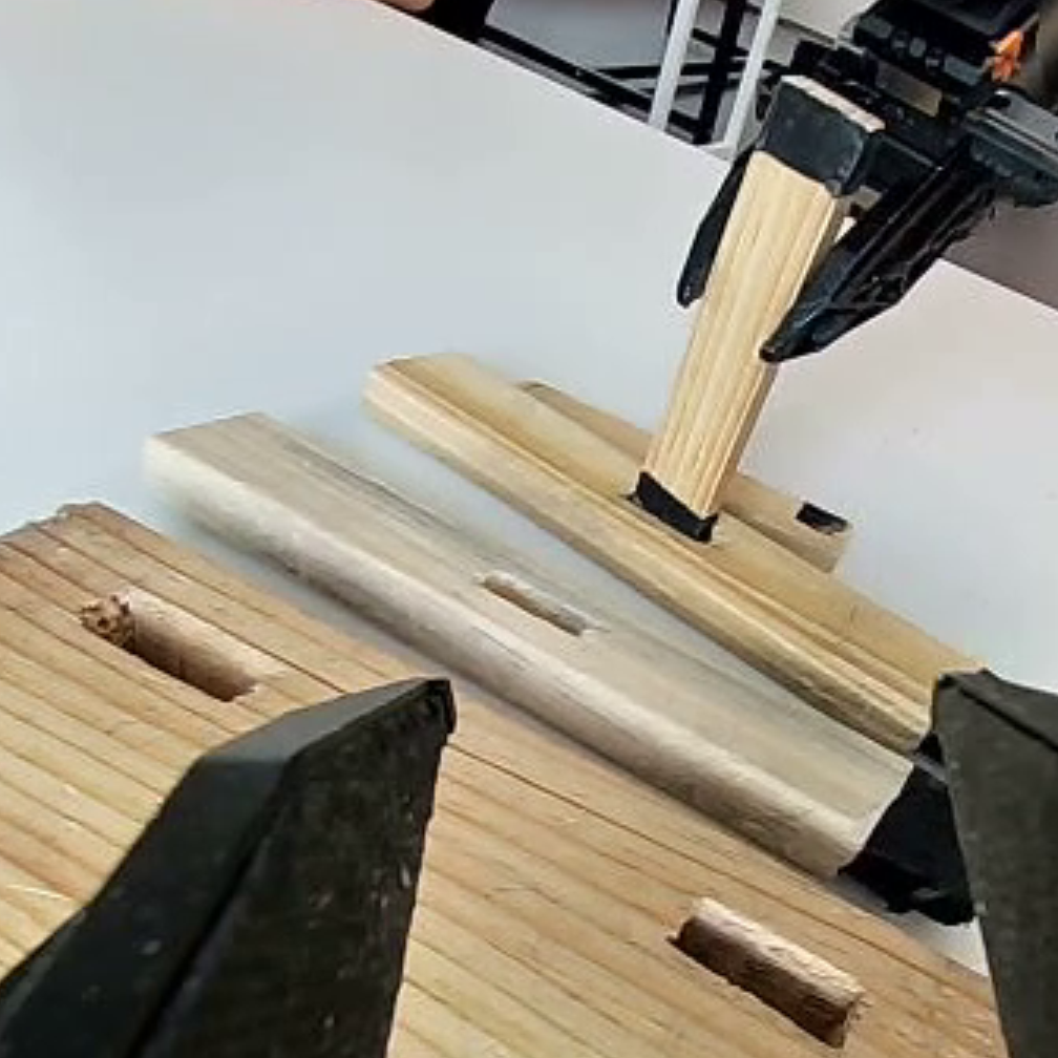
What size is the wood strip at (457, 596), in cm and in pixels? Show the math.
Physical size ≈ 20.2 cm
Opposite edges: (164, 434), (870, 824)
Size in pixels = sqrt((870 - 164)^2 + (824 - 434)^2) = 807 px
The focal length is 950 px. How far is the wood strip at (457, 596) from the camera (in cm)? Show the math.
Depth = focal length * physical size / size in pixels = 950 * 20.2 / 807 = 23.8 cm
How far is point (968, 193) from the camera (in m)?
0.254
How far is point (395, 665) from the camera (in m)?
0.198
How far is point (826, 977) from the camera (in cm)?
17.8
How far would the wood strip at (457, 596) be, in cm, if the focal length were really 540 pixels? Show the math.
Depth = focal length * physical size / size in pixels = 540 * 20.2 / 807 = 13.5 cm
